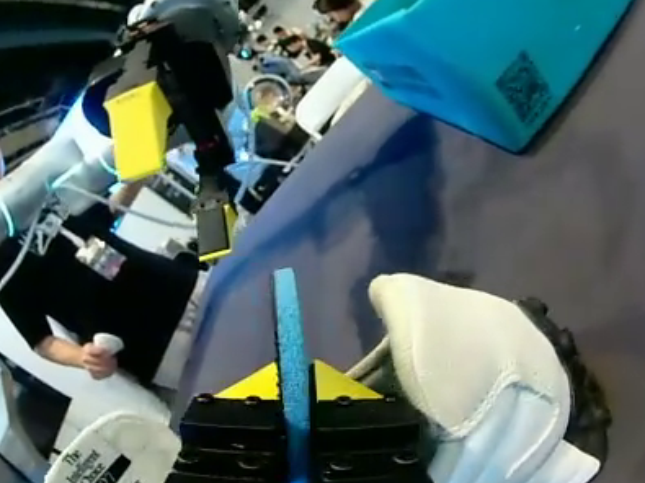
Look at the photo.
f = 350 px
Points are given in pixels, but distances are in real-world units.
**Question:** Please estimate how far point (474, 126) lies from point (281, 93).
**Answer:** 3.12 m.

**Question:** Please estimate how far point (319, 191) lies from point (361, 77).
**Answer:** 1.13 m.

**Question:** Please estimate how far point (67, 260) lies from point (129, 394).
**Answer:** 2.51 m.

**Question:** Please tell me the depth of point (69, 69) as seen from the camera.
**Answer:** 4.52 m.

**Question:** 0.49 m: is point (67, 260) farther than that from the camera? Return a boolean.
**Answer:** True

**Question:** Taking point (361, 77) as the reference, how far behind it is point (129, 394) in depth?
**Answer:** 1.09 m.

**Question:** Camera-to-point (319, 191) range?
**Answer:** 0.58 m.

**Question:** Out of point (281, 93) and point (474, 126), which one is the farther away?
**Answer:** Point (281, 93).

